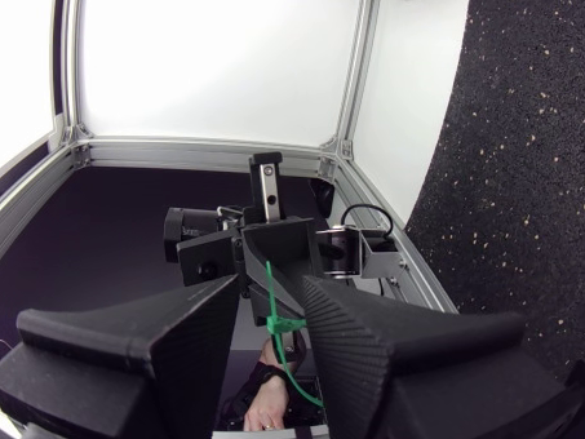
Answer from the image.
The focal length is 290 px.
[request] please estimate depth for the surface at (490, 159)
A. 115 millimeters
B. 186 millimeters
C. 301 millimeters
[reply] C
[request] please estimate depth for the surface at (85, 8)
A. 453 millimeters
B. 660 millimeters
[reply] A
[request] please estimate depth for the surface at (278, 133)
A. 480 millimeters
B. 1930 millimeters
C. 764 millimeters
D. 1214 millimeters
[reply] C
